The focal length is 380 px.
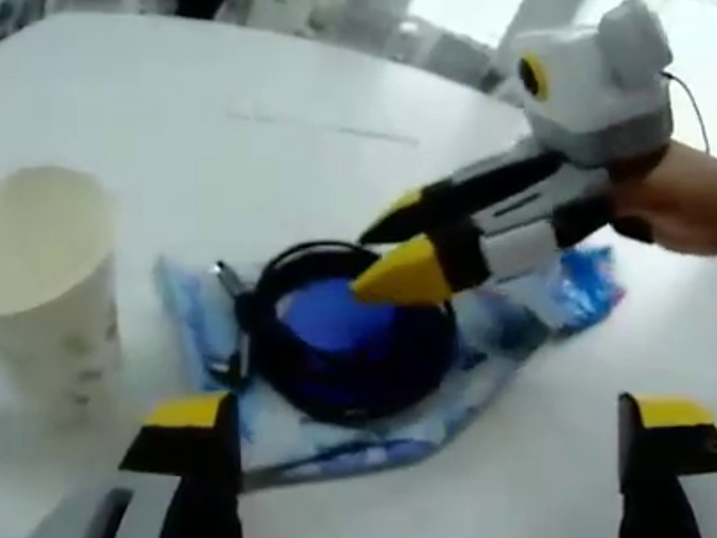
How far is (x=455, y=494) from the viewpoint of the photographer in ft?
0.48

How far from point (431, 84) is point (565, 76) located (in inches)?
35.75

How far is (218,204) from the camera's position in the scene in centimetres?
25.1

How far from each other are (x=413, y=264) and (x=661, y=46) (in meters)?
0.15

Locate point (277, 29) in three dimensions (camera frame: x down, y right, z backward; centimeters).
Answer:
(-178.2, -70.1, -239.5)

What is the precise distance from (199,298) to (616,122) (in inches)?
8.10

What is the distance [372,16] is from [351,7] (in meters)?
0.16

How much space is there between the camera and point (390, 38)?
7.138 feet

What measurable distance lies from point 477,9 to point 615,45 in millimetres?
3774

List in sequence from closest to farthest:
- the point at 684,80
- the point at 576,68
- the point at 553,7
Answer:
the point at 576,68 < the point at 684,80 < the point at 553,7

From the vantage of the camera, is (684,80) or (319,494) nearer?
(319,494)

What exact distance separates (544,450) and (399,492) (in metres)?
0.09

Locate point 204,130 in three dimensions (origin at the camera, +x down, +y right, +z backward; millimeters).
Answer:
(-127, -152, -321)

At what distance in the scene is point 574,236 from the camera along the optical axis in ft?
0.50

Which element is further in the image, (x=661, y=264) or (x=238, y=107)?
(x=661, y=264)

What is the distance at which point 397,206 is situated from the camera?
0.21m

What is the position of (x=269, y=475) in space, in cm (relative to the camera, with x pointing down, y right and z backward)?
(8.3, -3.9, -13.4)

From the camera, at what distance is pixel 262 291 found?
0.594ft

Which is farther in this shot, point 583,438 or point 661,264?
point 661,264

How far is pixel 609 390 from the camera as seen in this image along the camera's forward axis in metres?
0.23

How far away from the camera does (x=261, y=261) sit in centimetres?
21.4

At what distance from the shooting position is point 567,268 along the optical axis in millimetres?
293

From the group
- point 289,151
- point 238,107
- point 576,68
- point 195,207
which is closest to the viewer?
point 576,68
